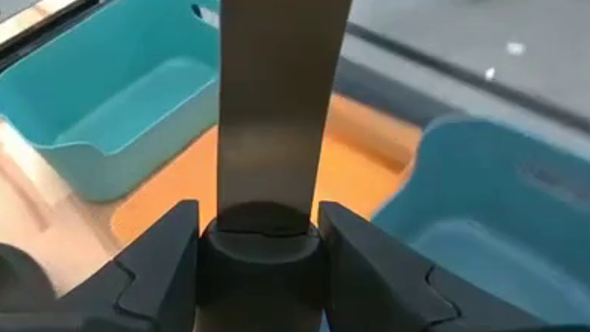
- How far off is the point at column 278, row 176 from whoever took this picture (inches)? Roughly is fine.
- Around 4 inches
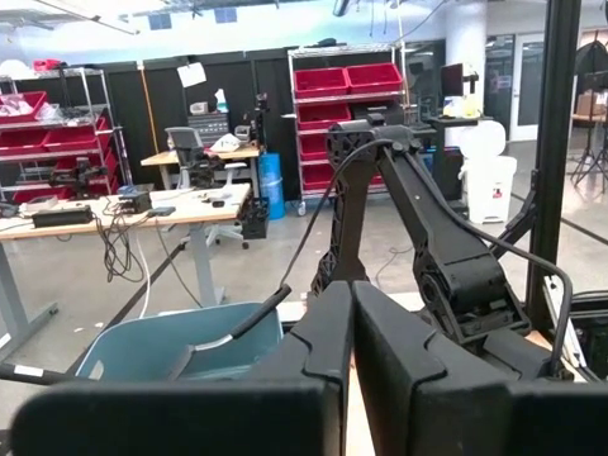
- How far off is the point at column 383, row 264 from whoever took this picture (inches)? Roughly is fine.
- Around 127 inches
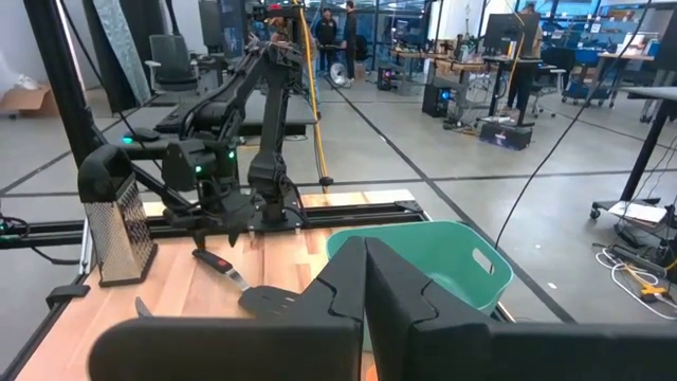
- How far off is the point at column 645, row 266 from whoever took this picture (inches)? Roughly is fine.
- Around 81 inches
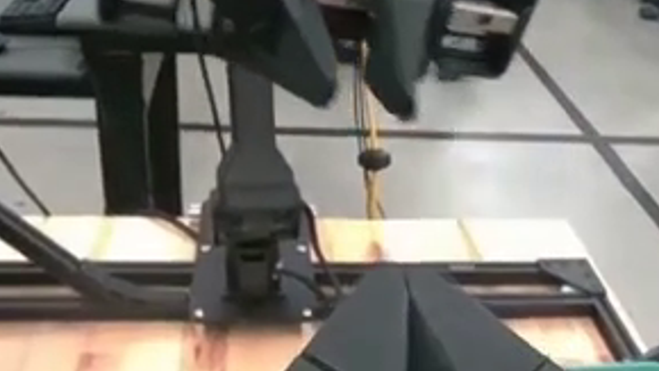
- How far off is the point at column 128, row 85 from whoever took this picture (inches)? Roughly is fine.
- Around 45 inches
